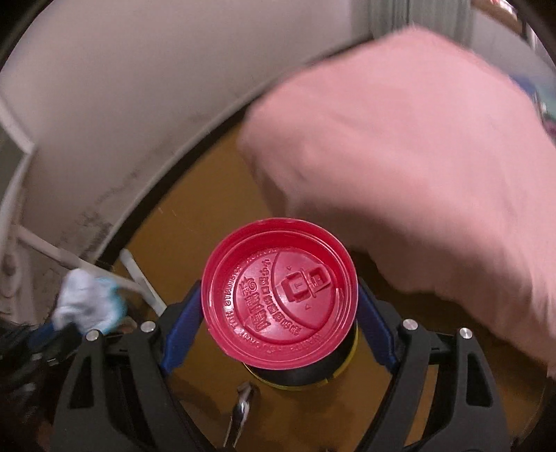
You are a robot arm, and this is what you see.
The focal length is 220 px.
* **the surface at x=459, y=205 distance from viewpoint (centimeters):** 22.5
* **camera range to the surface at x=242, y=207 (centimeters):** 80.3
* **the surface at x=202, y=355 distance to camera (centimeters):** 58.3
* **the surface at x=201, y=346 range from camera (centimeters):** 60.0
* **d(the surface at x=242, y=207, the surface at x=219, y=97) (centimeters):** 56.9
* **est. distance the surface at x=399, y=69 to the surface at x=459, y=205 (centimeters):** 50.7
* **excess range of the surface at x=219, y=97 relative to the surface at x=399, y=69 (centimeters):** 42.5
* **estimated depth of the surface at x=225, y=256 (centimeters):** 11.6
